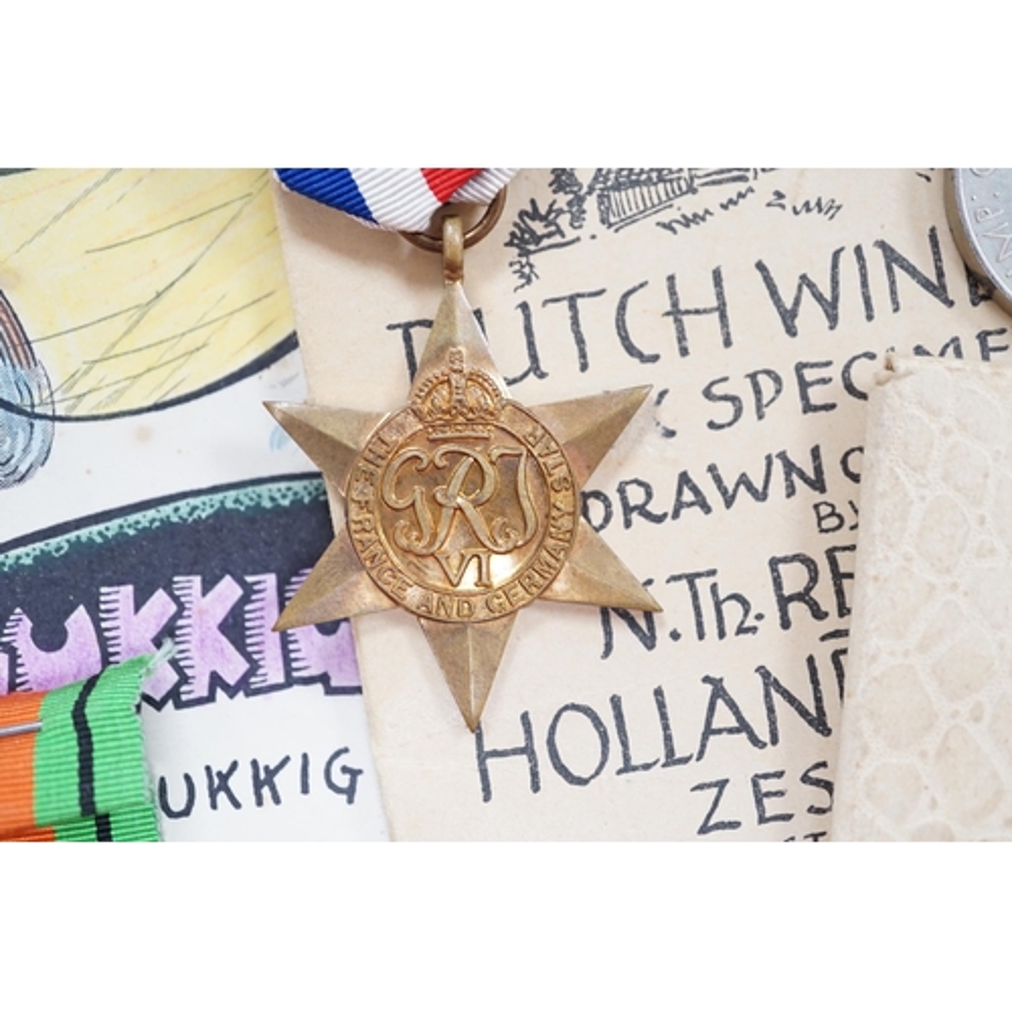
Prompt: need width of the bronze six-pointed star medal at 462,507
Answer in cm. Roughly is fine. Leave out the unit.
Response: 4

